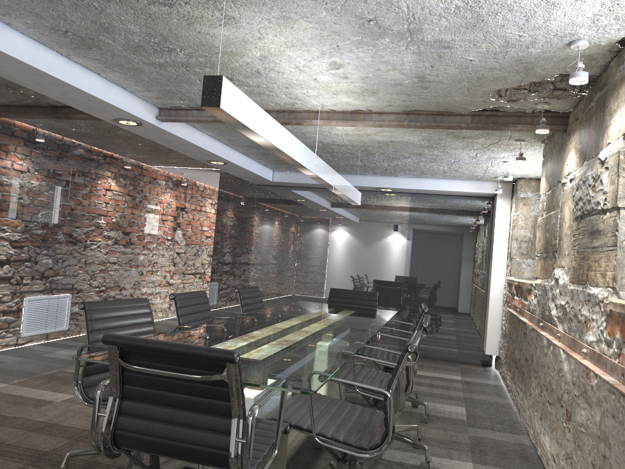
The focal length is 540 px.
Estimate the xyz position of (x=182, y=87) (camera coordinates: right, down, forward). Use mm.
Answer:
(-835, -950, 3487)

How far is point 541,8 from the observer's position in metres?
2.05

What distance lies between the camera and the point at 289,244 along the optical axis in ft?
23.4

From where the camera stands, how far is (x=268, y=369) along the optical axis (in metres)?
2.02

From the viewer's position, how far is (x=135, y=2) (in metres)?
2.30

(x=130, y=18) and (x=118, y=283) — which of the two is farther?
(x=118, y=283)

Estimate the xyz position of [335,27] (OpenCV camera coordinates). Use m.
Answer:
(0.10, -0.91, 2.37)

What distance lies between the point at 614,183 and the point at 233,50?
1879 millimetres

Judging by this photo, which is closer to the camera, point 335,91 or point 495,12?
point 495,12

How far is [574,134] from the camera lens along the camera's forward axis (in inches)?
123

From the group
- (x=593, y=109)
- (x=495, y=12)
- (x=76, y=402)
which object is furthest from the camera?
(x=76, y=402)

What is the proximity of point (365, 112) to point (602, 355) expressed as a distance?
2.18 meters

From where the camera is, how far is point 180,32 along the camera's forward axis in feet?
8.46

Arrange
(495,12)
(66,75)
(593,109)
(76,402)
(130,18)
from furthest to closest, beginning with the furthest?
(76,402), (66,75), (593,109), (130,18), (495,12)

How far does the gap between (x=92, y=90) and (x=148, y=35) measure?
0.89 m

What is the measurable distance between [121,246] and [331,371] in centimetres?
379

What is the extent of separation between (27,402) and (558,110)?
391cm

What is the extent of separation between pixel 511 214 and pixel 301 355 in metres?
4.41

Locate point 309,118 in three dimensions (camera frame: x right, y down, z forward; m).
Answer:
(-0.02, -0.82, 3.81)

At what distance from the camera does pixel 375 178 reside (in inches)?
255

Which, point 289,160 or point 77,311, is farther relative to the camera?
point 77,311

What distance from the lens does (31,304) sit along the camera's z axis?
4.20 m

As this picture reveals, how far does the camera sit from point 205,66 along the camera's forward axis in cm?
306
